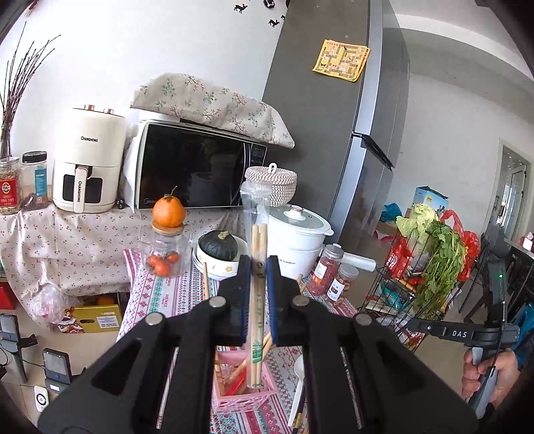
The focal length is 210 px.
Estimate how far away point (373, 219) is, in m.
1.19
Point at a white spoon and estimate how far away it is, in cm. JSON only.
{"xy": [299, 373], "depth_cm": 28.7}
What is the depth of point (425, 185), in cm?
211.9
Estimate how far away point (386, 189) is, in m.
1.21
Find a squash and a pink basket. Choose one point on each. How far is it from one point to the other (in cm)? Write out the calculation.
Squash: at (219, 244), depth ≈ 51.2 cm
Pink basket: at (230, 359), depth ≈ 22.6 cm
Gap across the image ≈ 13.1 cm
Depth gap = 51.2 − 22.6 = 28.6 cm
Straight-line distance = √(gap across the image² + depth gap²) = √(13.1² + 28.6²) = 31.5 cm
